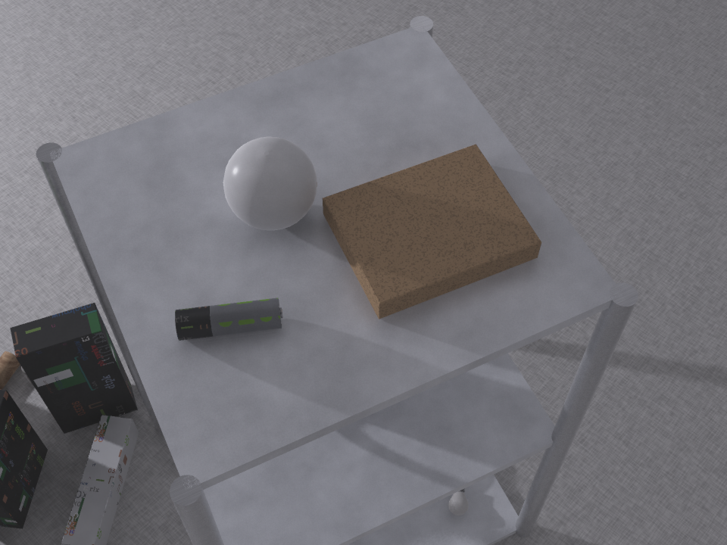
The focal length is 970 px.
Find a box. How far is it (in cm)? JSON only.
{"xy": [74, 367], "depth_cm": 106.2}
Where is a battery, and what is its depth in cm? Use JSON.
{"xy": [228, 319], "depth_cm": 64.8}
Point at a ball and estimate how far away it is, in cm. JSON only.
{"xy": [269, 183], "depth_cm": 66.0}
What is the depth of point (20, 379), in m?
1.21
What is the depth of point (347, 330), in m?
0.67
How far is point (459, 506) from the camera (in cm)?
108.9
